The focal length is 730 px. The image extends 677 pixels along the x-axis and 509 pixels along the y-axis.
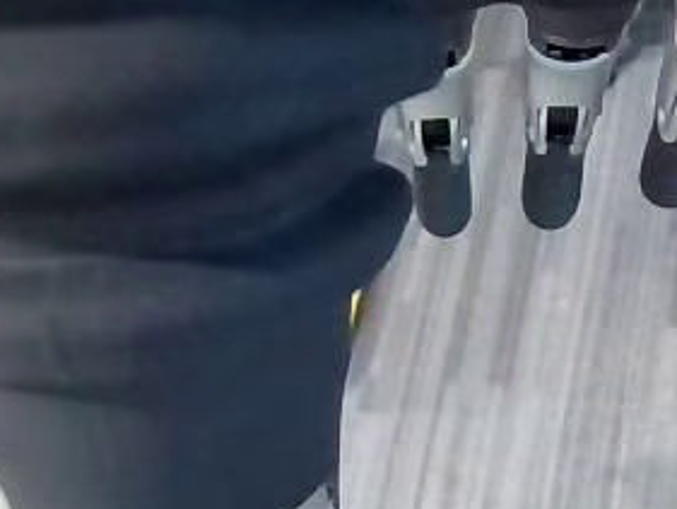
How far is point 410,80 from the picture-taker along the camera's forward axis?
0.206ft

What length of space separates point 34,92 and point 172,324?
0.02 meters

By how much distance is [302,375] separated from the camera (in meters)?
0.06

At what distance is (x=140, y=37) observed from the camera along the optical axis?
4.9cm

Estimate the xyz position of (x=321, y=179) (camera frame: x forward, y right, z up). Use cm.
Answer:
(5.9, -0.1, 0.6)

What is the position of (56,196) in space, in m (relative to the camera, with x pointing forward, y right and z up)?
(0.053, -0.018, 0.004)

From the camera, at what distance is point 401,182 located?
6.5cm

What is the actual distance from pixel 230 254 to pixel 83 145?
0.01 meters

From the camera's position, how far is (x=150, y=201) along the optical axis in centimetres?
5.3

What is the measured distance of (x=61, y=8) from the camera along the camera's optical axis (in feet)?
0.16

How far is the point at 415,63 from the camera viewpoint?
0.06 meters

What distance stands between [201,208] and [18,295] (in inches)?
0.54

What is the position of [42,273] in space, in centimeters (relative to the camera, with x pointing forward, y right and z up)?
(5.4, -2.0, -0.2)

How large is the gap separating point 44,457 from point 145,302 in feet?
0.05

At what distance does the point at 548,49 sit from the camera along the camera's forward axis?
13.2 centimetres

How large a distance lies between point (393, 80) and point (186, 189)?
0.064 ft

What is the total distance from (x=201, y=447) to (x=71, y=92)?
0.089 feet

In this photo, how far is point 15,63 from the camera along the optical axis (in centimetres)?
5.0
